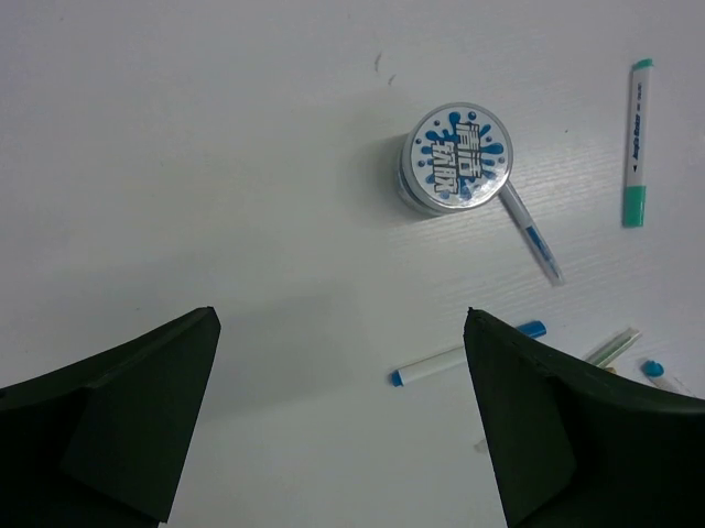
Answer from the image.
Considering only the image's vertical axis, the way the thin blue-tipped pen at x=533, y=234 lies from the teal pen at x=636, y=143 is down.
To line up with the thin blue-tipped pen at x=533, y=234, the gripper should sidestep right.
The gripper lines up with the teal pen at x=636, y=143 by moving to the right.
